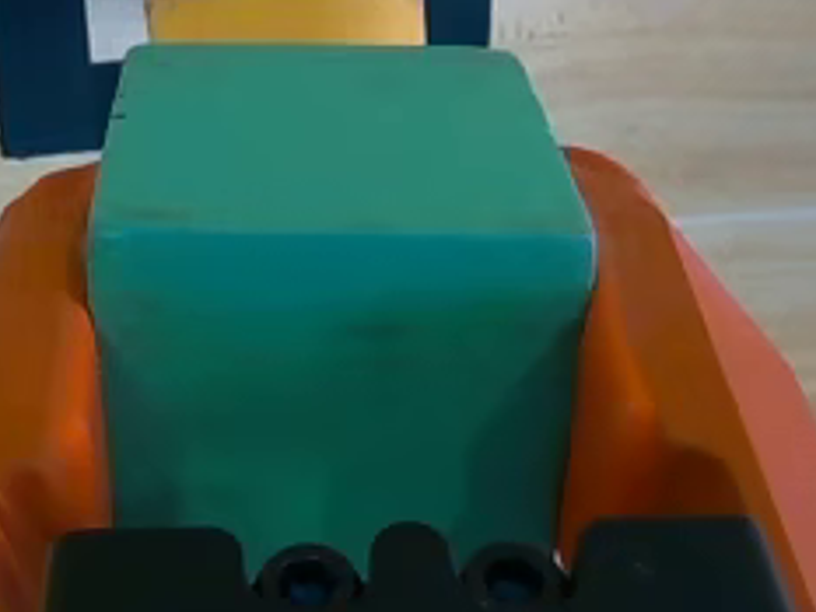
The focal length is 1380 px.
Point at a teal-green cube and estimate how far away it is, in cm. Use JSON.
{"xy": [341, 243], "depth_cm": 11.2}
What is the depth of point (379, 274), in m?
0.113
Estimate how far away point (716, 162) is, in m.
0.299
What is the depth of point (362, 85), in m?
0.131
